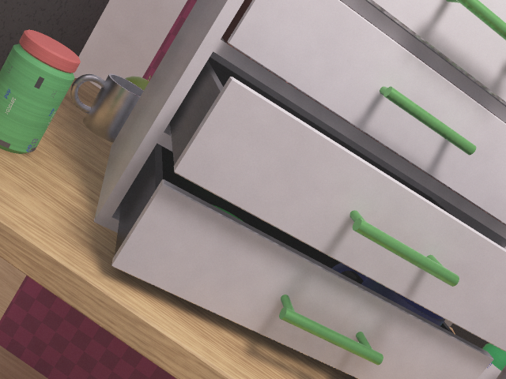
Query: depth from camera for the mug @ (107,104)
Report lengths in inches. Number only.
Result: 30.3
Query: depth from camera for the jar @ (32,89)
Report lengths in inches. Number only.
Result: 21.4
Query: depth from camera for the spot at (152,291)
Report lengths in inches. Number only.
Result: 19.5
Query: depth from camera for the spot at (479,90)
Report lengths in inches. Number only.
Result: 22.1
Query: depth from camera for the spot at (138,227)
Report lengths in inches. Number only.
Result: 17.9
